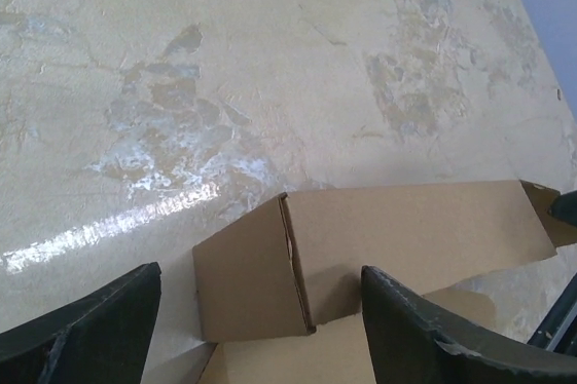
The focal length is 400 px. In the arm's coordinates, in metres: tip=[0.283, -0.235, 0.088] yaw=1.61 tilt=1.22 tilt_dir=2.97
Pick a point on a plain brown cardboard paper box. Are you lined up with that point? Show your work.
Plain brown cardboard paper box: at (278, 275)
Spot straight below the gripper: (245, 277)
Gap right in the image ≈ 0.005 m
Gap up in the image ≈ -0.001 m
Image right, in the arm's axes = (cos(yaw), sin(yaw)) = (cos(1.61), sin(1.61)) = (-0.039, 0.999)
Image up, in the arm's axes = (-sin(yaw), cos(yaw)) = (-0.999, -0.039)
Move = gap right * image right + gap up * image up = 0.005 * (-0.039, 0.999) + (-0.001) * (-0.999, -0.039) = (0.001, 0.005) m
New position = tip + move = (0.283, -0.235) + (0.001, 0.005) = (0.284, -0.230) m
Distance to move = sqrt(0.001^2 + 0.005^2) = 0.005 m
Lined up (within 0.02 m)? 0.005 < 0.02, so yes
